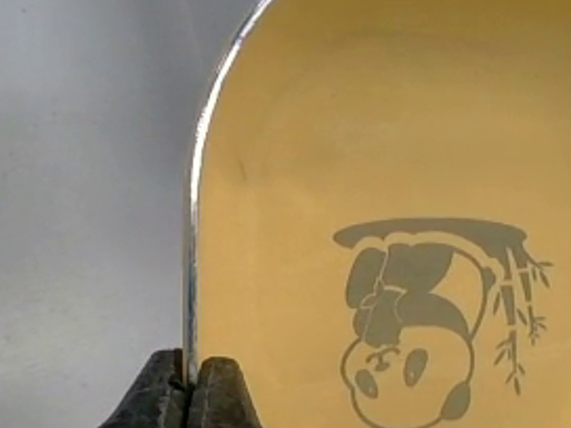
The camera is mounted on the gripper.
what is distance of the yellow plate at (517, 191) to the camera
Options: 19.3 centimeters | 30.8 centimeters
19.3 centimeters
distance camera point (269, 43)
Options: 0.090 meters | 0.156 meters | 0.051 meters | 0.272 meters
0.156 meters
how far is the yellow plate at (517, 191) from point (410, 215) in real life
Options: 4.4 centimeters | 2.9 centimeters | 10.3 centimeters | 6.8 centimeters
2.9 centimeters
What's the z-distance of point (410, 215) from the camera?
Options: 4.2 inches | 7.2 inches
7.2 inches
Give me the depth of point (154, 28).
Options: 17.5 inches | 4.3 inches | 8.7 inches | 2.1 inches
17.5 inches
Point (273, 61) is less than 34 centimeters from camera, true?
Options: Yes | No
Yes
